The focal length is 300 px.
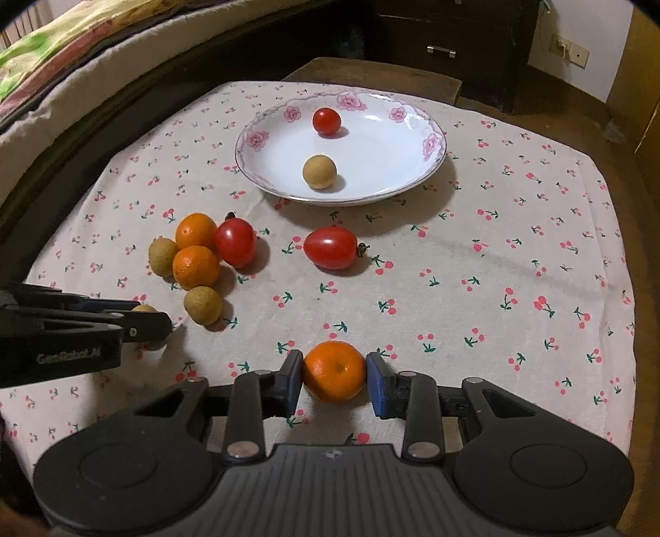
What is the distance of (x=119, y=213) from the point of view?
0.867 feet

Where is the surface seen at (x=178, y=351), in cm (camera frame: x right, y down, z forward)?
(-10.6, 4.4, 19.0)

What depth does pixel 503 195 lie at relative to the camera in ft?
0.795

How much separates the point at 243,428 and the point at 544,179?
0.340 meters

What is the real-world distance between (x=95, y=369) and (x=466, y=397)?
0.141 meters

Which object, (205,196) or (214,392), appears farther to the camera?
(205,196)

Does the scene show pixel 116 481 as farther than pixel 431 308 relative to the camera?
No

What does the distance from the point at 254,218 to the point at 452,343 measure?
17.9cm

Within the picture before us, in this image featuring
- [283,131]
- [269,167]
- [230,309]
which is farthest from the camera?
[283,131]

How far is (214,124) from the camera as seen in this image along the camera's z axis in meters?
0.338

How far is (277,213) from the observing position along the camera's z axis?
24.7 cm

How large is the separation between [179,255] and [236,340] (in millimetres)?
71

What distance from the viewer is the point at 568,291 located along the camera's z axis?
187 millimetres

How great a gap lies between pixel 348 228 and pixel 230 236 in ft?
0.289

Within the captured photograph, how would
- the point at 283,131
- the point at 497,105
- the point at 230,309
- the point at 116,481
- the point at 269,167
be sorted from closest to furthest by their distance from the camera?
the point at 116,481
the point at 230,309
the point at 269,167
the point at 283,131
the point at 497,105

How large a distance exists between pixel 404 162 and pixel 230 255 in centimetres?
17.1

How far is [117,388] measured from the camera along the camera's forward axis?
176 millimetres

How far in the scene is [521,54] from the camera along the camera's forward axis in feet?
1.972

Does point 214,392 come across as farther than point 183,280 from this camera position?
No

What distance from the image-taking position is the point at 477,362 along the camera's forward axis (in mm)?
174

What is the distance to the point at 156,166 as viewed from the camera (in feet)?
0.972

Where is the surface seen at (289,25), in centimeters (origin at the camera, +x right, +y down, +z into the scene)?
(-9.8, -59.6, 50.8)

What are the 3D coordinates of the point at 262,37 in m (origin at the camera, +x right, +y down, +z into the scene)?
(-0.143, -0.508, 0.461)
